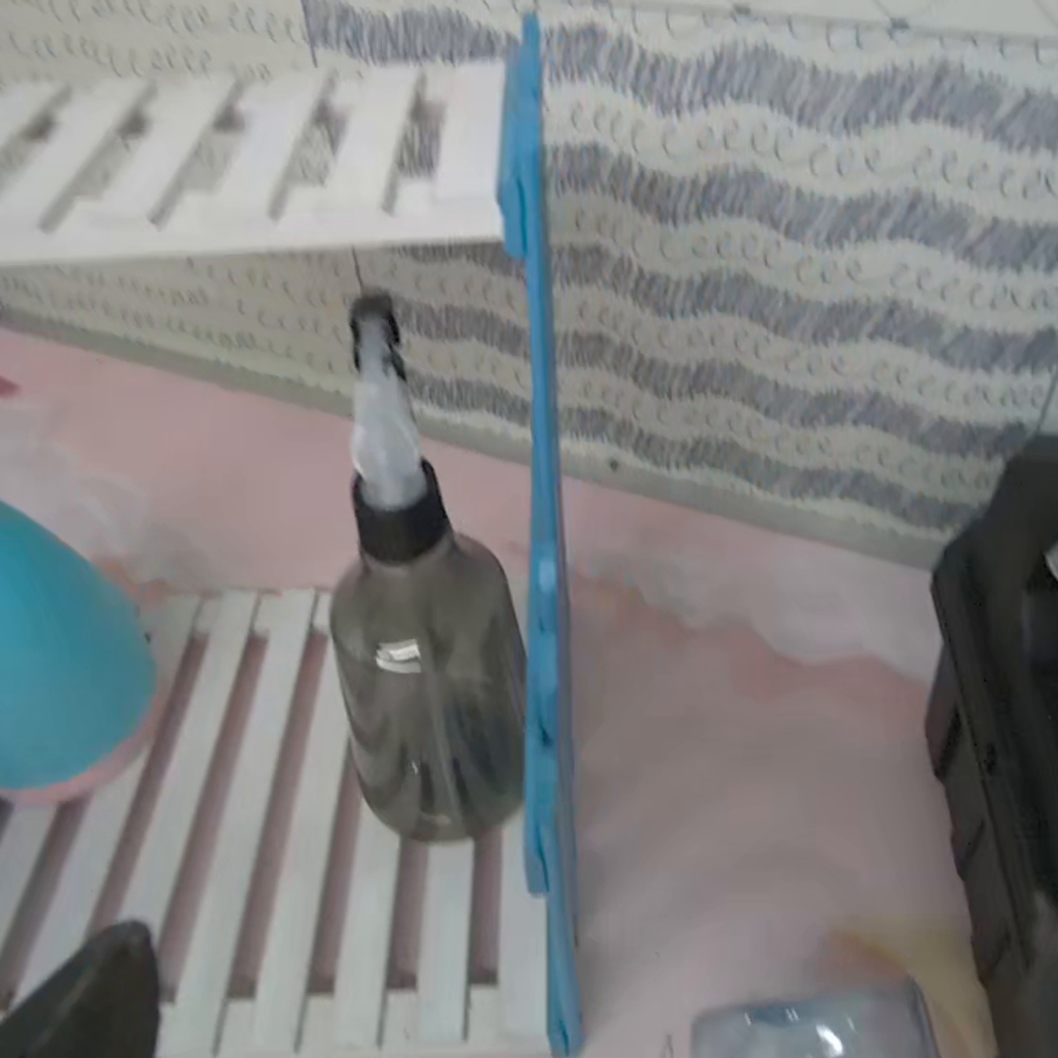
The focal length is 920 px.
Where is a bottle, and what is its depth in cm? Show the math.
Position in the image: (426, 638)
Edges: (340, 580), (488, 552)
Apparent span = √((488 − 340)² + (580 − 552)²) = 151 px
Real span ≈ 5.4 cm
Distance from the camera = focal length × real span ÷ apparent span = 920 × 5.4 ÷ 151 = 32.9 cm
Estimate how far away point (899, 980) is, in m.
0.368
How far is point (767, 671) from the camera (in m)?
0.476
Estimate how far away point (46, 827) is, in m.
0.407
